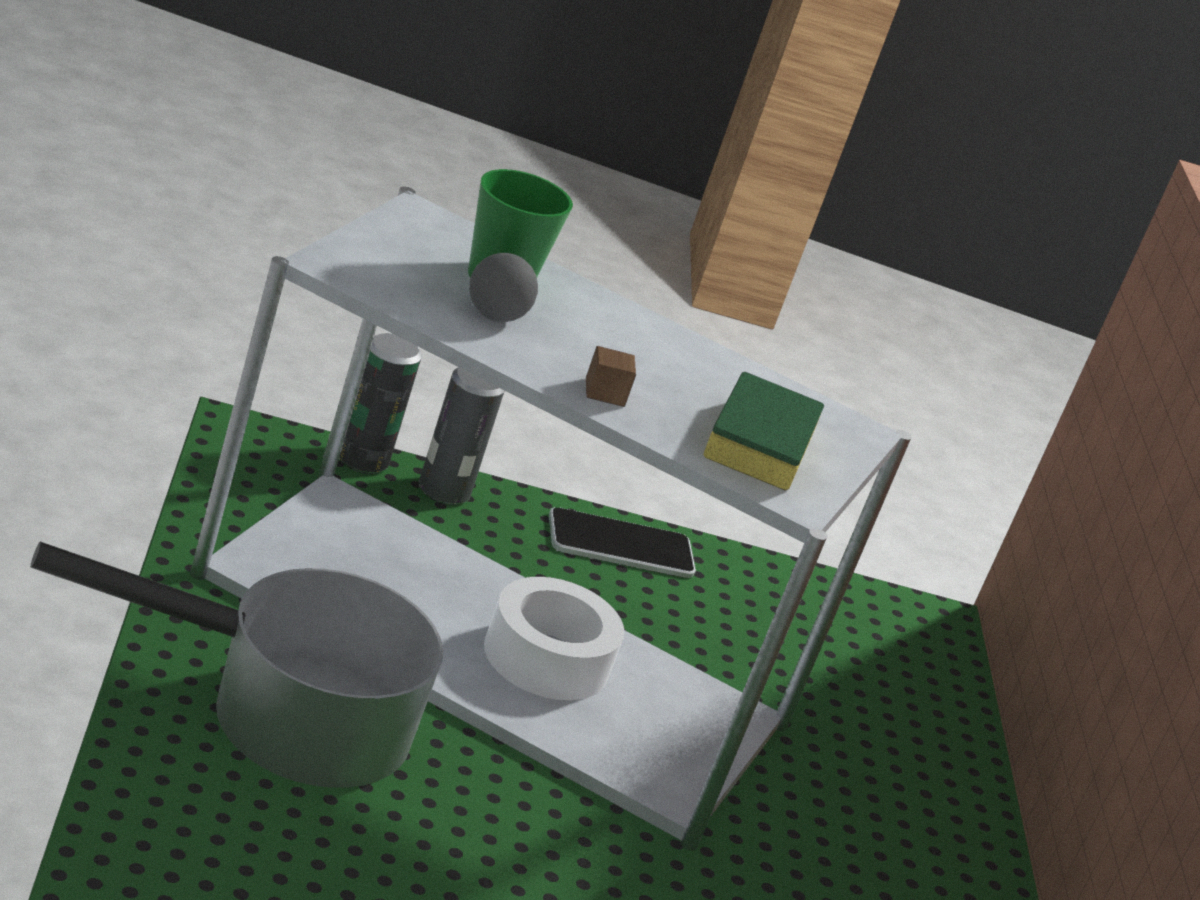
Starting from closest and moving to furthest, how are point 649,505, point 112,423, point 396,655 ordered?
point 396,655 < point 112,423 < point 649,505

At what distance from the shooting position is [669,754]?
6.768 ft

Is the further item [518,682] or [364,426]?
[364,426]

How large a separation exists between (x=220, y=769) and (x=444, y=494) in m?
0.493

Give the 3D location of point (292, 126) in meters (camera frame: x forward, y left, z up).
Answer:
(4.785, 0.618, 0.650)

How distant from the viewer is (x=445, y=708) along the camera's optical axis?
2042 millimetres

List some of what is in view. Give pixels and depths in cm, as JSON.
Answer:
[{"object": "cube", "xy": [610, 376], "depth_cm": 189.4}, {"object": "sponge", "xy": [763, 430], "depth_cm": 188.2}]

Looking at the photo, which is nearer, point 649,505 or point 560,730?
point 560,730

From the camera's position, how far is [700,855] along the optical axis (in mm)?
1980

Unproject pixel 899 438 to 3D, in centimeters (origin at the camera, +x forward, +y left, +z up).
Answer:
(200.8, -25.2, 1.0)

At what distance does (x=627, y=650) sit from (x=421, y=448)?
1.743m

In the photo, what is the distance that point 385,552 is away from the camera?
2195 mm

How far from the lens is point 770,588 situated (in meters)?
2.369

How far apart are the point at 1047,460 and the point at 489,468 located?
165.1 cm

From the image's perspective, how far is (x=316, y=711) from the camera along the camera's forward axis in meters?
1.868

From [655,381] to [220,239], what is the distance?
2456mm

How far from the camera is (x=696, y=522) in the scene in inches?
155.30

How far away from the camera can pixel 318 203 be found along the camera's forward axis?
178.22 inches
